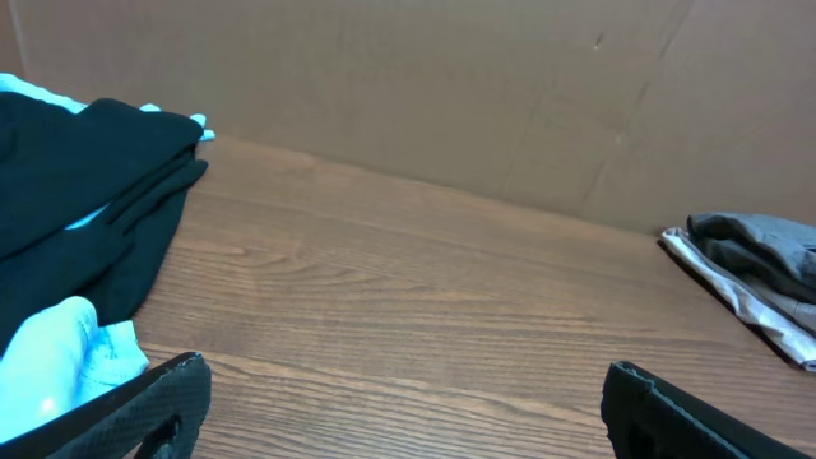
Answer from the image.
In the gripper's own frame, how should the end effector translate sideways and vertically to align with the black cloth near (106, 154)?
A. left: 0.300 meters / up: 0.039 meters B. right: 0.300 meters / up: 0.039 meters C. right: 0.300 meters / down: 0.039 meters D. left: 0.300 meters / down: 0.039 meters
D.
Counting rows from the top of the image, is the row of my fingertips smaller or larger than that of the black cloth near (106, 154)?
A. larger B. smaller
A.
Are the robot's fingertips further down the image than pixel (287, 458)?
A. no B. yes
A.
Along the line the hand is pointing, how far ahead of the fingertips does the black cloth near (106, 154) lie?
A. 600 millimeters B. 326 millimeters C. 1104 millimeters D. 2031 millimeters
B.
